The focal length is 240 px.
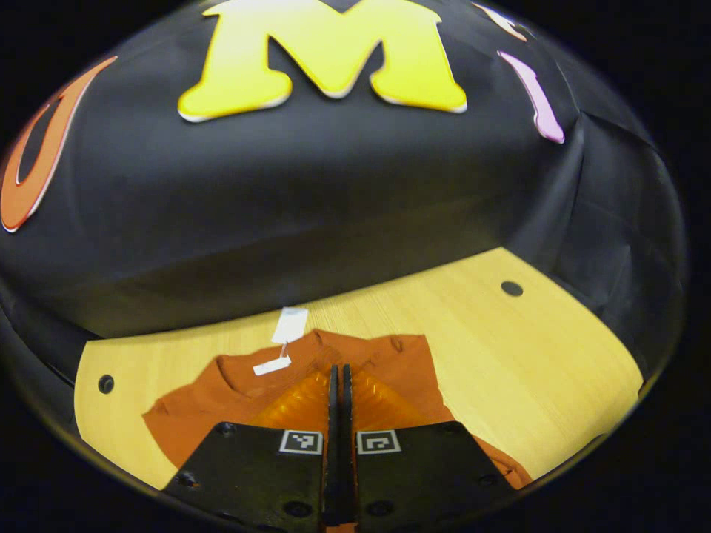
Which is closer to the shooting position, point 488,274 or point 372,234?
point 372,234

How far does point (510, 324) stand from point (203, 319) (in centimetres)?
49.0

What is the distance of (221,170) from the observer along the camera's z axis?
6.92 inches

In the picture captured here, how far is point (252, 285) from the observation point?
288 mm

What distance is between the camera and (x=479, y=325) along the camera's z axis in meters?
0.332

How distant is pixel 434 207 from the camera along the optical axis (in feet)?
0.947

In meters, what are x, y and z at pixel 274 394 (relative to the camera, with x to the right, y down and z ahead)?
(-0.105, 0.191, 0.257)

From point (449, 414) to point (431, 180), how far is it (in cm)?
31.9

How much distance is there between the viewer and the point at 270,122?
16.4 cm

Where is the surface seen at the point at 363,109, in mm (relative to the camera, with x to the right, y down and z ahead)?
(9, -170, 178)

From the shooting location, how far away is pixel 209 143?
0.156 m

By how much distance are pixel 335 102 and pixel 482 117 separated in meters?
0.188

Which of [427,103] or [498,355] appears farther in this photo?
[498,355]

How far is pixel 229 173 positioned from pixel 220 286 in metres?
0.166

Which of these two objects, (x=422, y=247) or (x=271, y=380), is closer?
(x=271, y=380)

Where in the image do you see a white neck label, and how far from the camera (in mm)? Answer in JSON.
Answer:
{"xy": [272, 366], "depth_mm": 295}

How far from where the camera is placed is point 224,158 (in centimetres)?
17.0

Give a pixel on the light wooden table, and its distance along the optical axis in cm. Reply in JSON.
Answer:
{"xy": [539, 356], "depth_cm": 25.2}

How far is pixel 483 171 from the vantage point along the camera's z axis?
0.265 meters
